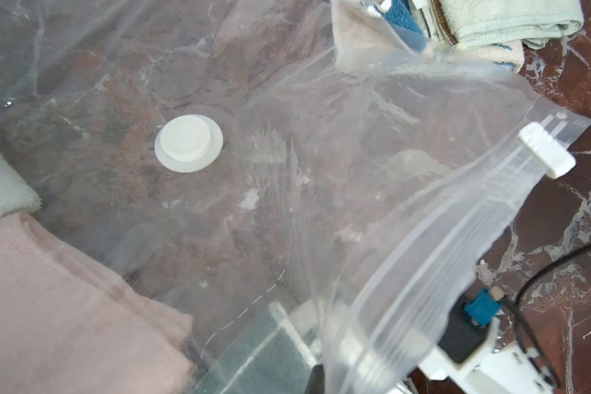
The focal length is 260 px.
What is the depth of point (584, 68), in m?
0.301
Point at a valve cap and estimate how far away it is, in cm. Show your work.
Pixel: (189, 142)
Edge pixels: (154, 143), (223, 143)
Size in pixels = 223 - 154 = 69 px
True size: about 5.9 cm
Distance = focal length * true size / size in pixels = 260 * 5.9 / 69 = 22.2 cm
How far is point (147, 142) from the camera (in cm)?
23.2
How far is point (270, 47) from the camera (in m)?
0.257
